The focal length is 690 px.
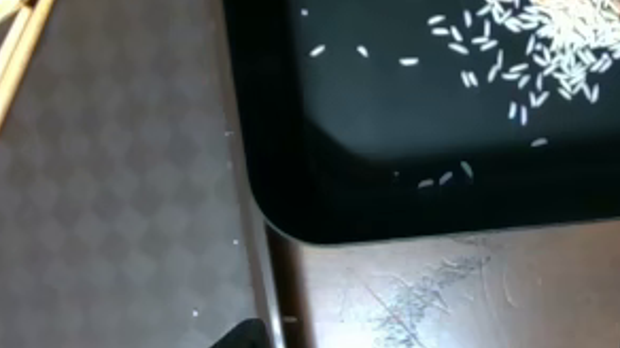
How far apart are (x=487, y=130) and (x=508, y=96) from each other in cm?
1.5

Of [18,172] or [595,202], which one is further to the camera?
[18,172]

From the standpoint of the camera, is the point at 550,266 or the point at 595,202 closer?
the point at 595,202

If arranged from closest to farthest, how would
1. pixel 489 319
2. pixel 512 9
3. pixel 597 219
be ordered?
pixel 597 219 < pixel 512 9 < pixel 489 319

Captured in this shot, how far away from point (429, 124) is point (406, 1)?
0.046m

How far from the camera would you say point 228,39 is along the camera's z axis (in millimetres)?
244

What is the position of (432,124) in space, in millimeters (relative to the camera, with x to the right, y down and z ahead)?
(46, -19, 253)

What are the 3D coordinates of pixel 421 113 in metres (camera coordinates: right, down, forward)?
(0.042, -0.023, 0.254)

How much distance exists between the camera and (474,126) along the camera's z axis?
0.249 m

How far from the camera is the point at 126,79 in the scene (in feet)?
0.934

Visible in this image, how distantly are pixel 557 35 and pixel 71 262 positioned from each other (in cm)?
21.5

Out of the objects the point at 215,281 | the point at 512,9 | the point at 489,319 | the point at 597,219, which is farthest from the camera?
the point at 215,281

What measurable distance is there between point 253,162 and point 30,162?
0.363 feet

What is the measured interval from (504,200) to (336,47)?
8.4 centimetres

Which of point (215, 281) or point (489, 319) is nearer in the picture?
point (489, 319)

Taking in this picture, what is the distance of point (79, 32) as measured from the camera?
287 mm

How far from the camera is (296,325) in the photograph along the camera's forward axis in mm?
285

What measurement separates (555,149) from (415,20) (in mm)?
70

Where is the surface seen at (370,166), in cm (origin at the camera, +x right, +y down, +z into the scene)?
(2.4, -0.3, 26.3)

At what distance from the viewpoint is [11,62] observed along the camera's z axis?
297 mm

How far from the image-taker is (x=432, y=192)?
257 millimetres

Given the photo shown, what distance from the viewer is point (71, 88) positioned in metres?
0.292

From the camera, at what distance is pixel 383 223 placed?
0.821 ft
